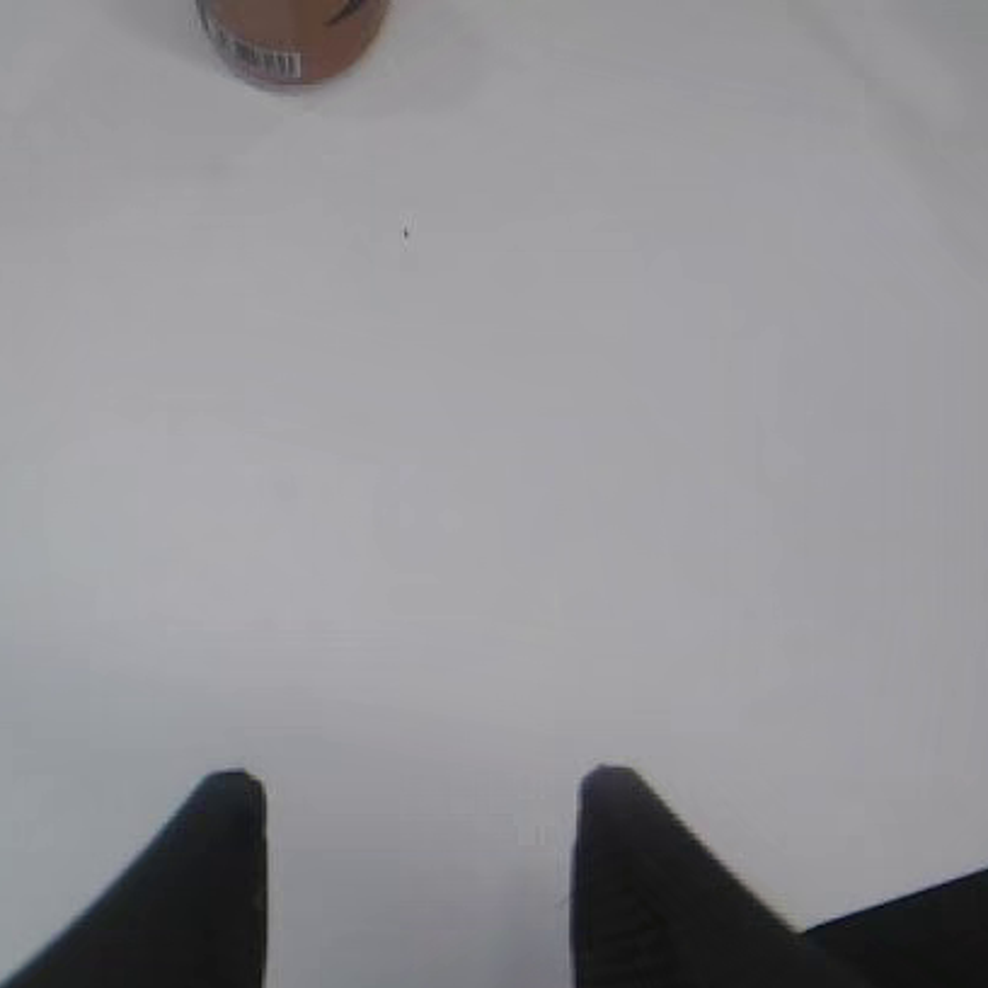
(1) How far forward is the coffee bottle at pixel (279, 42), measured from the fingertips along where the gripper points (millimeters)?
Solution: 251
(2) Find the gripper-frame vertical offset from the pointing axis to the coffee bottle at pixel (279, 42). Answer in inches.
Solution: up 3.3
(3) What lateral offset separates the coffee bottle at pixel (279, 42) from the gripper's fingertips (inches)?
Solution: left 1.5
